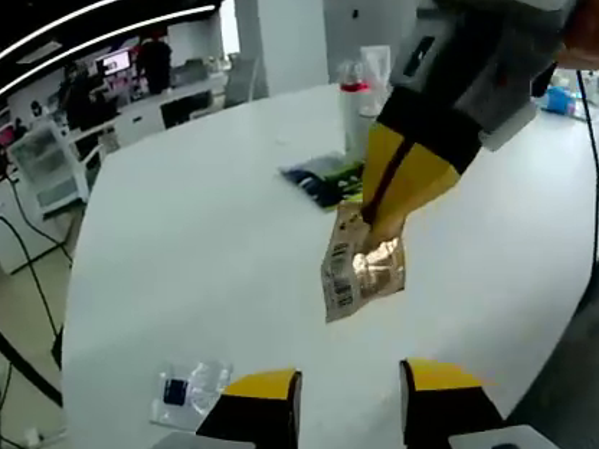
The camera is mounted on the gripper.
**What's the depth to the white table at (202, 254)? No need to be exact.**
~35 cm

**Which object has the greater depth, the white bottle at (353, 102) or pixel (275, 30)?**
pixel (275, 30)

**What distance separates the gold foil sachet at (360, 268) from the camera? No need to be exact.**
~15 cm

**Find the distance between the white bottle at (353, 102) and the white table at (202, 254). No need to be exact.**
~30 cm

